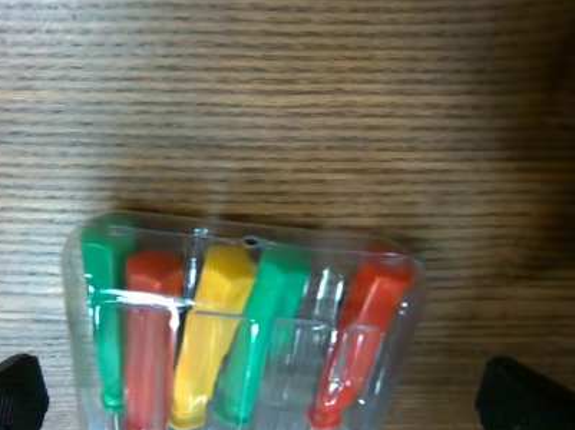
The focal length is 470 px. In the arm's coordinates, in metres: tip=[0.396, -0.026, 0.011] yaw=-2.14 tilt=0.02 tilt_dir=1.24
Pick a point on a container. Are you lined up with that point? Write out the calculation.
Container: at (241, 323)
Spot straight below the gripper: (263, 336)
Offset right in the picture ≈ -0.005 m
Offset up in the picture ≈ 0.004 m
Picture right, in the arm's axes = (cos(yaw), sin(yaw)) = (cos(-2.14), sin(-2.14)) = (-0.539, -0.842)
Picture up, in the arm's axes = (-sin(yaw), cos(yaw)) = (0.842, -0.539)
Move = offset right × picture right + offset up × picture up = -0.005 × (-0.539, -0.842) + 0.004 × (0.842, -0.539) = (0.006, 0.002) m
Goal = tip + move = (0.396, -0.026) + (0.006, 0.002) = (0.402, -0.024) m
Length of the move = √(0.006² + 0.002²) = 0.006 m
Lined up (within 0.02 m)? 0.006 < 0.02, so yes
